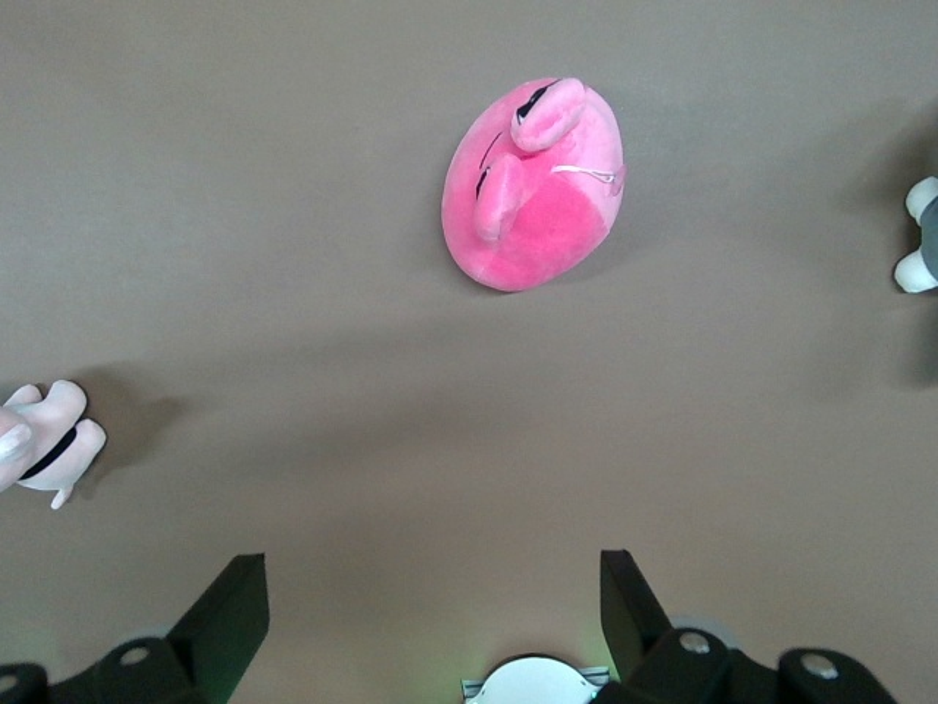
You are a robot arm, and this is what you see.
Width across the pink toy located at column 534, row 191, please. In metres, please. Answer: About 0.179m.
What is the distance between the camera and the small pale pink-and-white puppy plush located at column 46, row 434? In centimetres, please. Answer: About 59.1cm from the camera.
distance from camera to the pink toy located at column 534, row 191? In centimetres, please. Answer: 44.1cm from the camera.
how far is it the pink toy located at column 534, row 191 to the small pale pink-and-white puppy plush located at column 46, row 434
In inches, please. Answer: Estimated: 22.1in.
